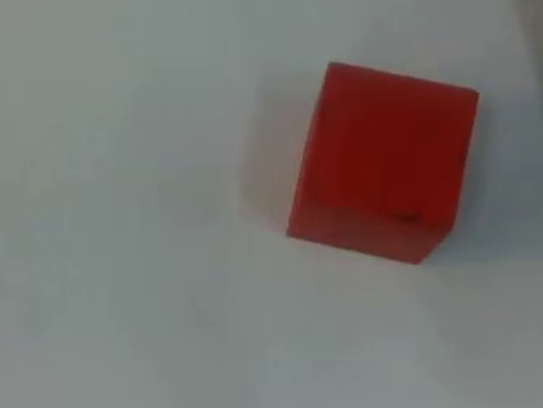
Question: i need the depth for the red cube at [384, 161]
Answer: I'd say 317mm.

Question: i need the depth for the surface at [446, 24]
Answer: I'd say 386mm.

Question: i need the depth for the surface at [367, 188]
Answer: I'd say 315mm.

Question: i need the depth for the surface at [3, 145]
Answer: I'd say 361mm.

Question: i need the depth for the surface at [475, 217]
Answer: I'd say 366mm.

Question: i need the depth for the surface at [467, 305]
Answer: I'd say 357mm.

